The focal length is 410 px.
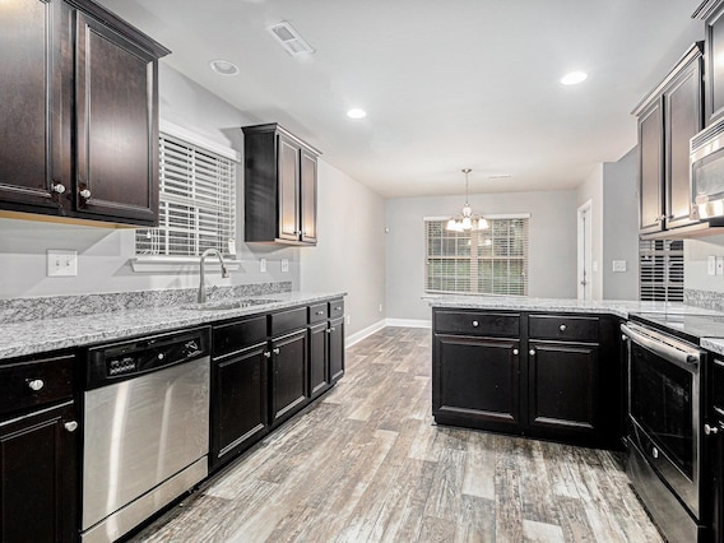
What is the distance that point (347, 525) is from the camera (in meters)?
1.91

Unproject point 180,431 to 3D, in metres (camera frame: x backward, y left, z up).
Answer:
(-2.04, 0.89, -0.79)

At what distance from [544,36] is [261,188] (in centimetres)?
235

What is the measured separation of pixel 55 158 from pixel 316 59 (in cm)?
160

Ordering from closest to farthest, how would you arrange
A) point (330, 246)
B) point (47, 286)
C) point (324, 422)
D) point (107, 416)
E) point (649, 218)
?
point (107, 416) → point (47, 286) → point (649, 218) → point (324, 422) → point (330, 246)

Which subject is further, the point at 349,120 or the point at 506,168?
the point at 506,168

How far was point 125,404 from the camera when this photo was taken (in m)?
1.75

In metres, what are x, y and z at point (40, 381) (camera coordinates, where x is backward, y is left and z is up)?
(-1.44, 1.11, -0.38)

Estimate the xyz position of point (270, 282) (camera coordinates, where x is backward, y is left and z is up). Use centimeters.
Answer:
(-393, 87, -10)

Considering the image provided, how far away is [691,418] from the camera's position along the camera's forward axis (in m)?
1.57

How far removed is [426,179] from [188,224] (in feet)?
13.3

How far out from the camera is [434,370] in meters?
3.04

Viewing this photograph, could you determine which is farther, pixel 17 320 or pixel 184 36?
pixel 184 36

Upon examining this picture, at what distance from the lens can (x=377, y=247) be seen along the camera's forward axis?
7514 mm

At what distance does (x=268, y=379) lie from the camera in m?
2.79

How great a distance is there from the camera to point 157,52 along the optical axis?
7.38ft

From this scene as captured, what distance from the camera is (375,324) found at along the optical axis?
7269 millimetres

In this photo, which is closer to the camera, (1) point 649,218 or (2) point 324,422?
(1) point 649,218

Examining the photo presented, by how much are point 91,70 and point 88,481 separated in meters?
1.76

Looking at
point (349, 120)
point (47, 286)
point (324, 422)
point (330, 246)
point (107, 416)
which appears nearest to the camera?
point (107, 416)

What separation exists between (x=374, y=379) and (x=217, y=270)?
2.05m

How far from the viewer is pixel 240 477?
7.74ft

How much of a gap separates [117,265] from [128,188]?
0.55 meters
